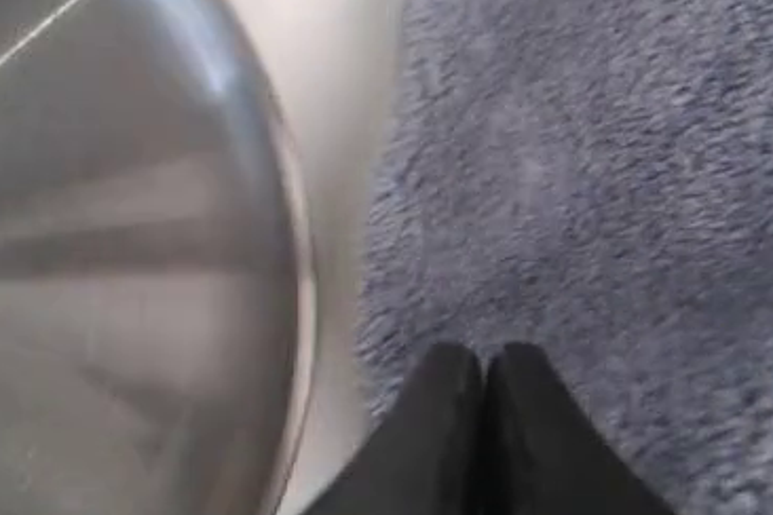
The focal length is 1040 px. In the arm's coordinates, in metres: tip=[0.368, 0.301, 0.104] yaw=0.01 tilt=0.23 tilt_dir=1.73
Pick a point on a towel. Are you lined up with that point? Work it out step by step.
Towel: pixel (769, 140)
Going straight down, the gripper lands at: (484, 317)
Gap right in the image: about 0.046 m
Gap up in the image: about 0.035 m
Image right, in the arm's axes = (cos(yaw), sin(yaw)) = (cos(0.01), sin(0.01)) = (1.000, 0.010)
Image up, in the arm's axes = (-sin(yaw), cos(yaw)) = (-0.010, 1.000)
Move = gap right * image right + gap up * image up = 0.046 * (1.000, 0.010) + 0.035 * (-0.010, 1.000) = (0.046, 0.035) m
Target = tip + move = (0.368, 0.301) + (0.046, 0.035) = (0.414, 0.336) m
Length of the move = sqrt(0.046^2 + 0.035^2) = 0.058 m
Lined up (within 0.02 m)? 0.058 >= 0.02, so no
